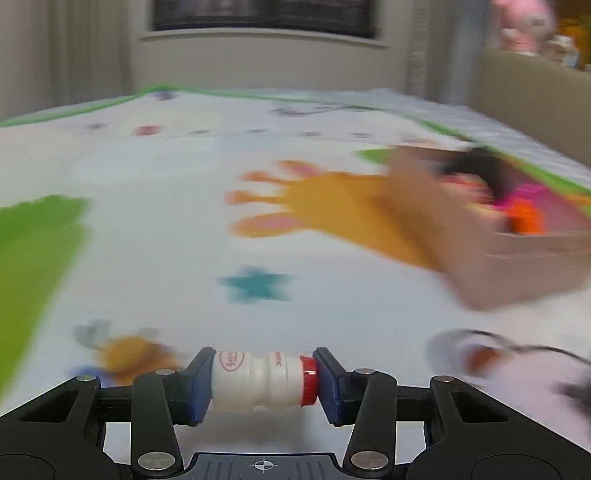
3D dist the surface at [95, 63] to the small white bottle at [259, 387]: 195.2 centimetres.
3D dist the pink box at [498, 259] to the play mat at [165, 240]: 26.9 centimetres.
3D dist the surface at [106, 222] to the surface at [93, 250]: 5.0 centimetres.
